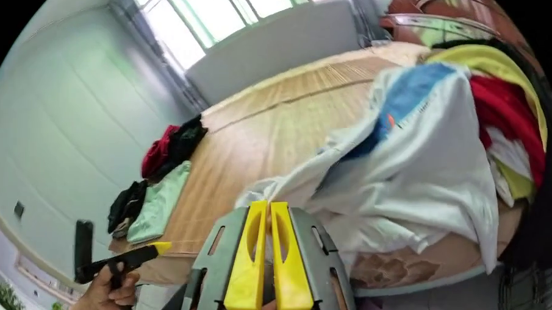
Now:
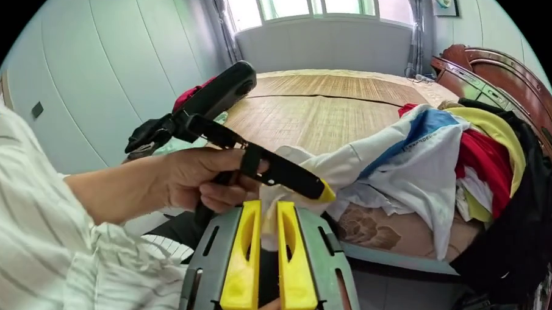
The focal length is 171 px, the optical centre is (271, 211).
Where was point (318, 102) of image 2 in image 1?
[280, 112]
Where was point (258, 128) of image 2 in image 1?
[223, 168]
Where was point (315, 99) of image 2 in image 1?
[276, 110]
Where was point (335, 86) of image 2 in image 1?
[295, 87]
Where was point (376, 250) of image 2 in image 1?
[411, 285]
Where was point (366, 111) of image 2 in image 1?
[338, 100]
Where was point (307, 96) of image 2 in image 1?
[267, 110]
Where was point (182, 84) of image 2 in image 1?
[149, 138]
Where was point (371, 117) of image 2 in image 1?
[346, 105]
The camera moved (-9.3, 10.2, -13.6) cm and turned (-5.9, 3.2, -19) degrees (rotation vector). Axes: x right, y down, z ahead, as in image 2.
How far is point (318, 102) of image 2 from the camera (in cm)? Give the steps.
Same point in image 1: (280, 112)
Lens distortion: too large to triangulate
Estimated depth ≈ 82.5 cm
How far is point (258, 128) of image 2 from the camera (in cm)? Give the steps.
Same point in image 1: (223, 168)
Lens distortion: too large to triangulate
Estimated depth ≈ 73.6 cm
